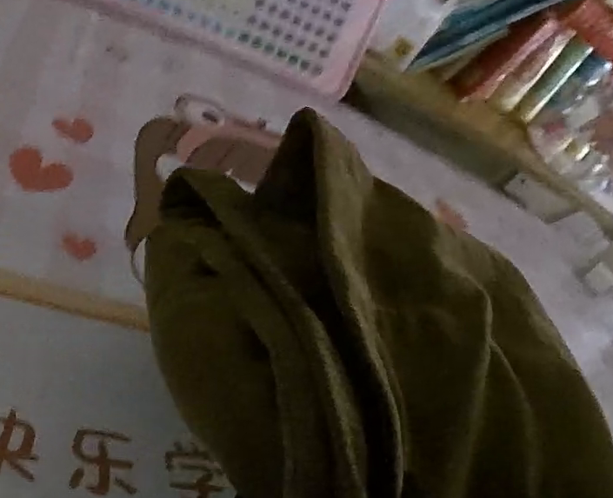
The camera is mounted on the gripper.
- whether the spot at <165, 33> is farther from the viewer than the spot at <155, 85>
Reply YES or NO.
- YES.
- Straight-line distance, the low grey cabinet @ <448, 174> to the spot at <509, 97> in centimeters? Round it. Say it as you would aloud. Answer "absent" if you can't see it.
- absent
